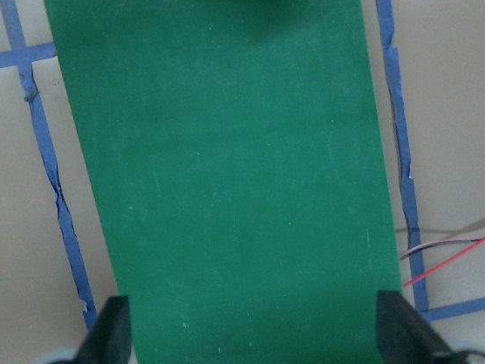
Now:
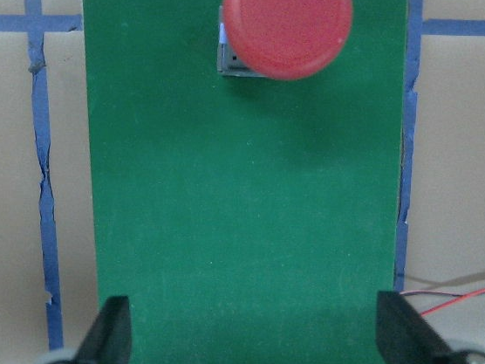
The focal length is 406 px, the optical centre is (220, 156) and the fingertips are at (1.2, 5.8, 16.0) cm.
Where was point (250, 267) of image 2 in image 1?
[251, 249]
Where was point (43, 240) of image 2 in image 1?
[68, 253]
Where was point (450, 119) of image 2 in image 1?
[435, 67]
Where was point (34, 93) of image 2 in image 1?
[34, 120]
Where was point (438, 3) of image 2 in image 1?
out of view
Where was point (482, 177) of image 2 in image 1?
[480, 117]
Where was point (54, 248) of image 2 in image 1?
[80, 259]
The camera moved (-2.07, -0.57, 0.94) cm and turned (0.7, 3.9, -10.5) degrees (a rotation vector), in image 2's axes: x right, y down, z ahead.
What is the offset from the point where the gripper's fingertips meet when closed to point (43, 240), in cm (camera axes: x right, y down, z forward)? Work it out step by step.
In image 1: (68, 253)
Lens distortion: small
Without the rotation = (68, 253) rotated by (-0.7, -3.9, 10.5) degrees = (19, 228)
Shift in x = 19 − 43 = -24 px
Pixels from centre = 19 − 220 = -201 px
Depth = (focal length × move right − pixels from centre × move ahead) / shift = (406 × (-2.07) − (-201) × 0.94) / (-24) = (-840.42 − (-188.94)) / (-24) = -651.48 / (-24) = 27.1 cm
Right of the camera = (x − centre x) × depth / focal length = (43 − 220) × 27.1 / 406 = -11.8 cm
Down from the camera = (y − centre y) × depth / focal length = (240 − 156) × 27.1 / 406 = 5.6 cm
From the fingertips = (right, down, depth) − fingertips = (-11.8, 5.6, 27.1) − (1.2, 5.8, 16.0) = (-13.0, -0.2, 11.1) cm
Between the fingers? no
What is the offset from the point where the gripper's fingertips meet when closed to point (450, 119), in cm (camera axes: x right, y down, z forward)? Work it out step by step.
In image 1: (435, 67)
Lens distortion: small
Without the rotation = (435, 67) rotated by (-0.7, -3.9, 10.5) degrees = (412, 112)
Shift in x = 412 − 450 = -38 px
Pixels from centre = 412 − 220 = 192 px
Depth = (focal length × move right − pixels from centre × move ahead) / shift = (406 × (-2.07) − 192 × 0.94) / (-38) = (-840.42 − 180.48) / (-38) = -1020.9 / (-38) = 26.9 cm
Right of the camera = (x − centre x) × depth / focal length = (450 − 220) × 26.9 / 406 = 15.2 cm
Down from the camera = (y − centre y) × depth / focal length = (119 − 156) × 26.9 / 406 = -2.5 cm
From the fingertips = (right, down, depth) − fingertips = (15.2, -2.5, 26.9) − (1.2, 5.8, 16.0) = (14.0, -8.3, 10.9) cm
Between the fingers? no
